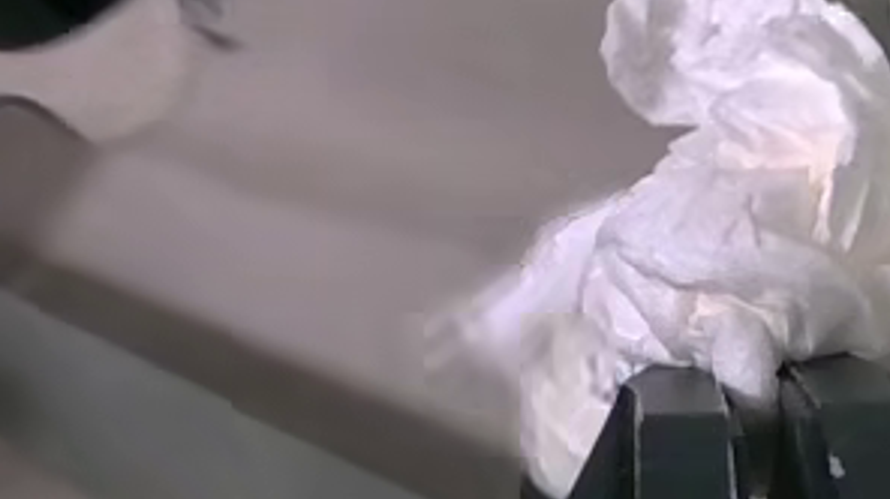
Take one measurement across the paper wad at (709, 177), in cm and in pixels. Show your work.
True size ≈ 5.1 cm
Edge pixels: (488, 374), (868, 36)
Apparent size = √((868 - 488)² + (374 - 36)²) = 509 px
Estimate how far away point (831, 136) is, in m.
0.105
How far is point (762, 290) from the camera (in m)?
0.098
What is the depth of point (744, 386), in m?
0.093
